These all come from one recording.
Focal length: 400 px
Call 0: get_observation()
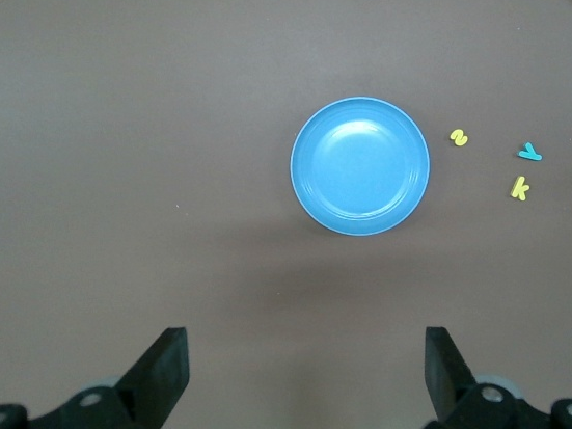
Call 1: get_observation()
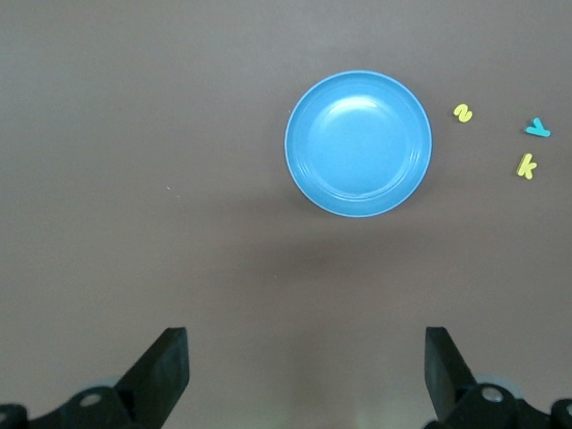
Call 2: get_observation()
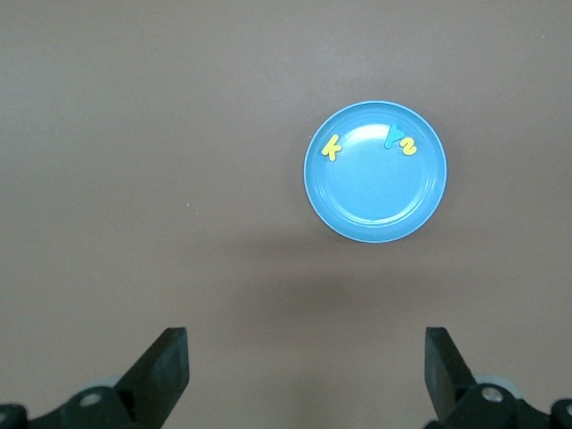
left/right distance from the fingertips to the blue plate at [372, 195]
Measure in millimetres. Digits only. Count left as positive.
-65
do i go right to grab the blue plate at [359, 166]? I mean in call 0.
yes
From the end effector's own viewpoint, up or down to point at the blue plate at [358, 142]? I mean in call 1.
up
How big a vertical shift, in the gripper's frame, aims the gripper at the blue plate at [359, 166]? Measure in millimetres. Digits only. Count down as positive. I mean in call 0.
-50
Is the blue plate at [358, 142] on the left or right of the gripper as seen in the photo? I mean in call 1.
right
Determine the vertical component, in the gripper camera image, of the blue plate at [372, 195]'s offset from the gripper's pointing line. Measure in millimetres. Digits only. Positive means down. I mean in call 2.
-10
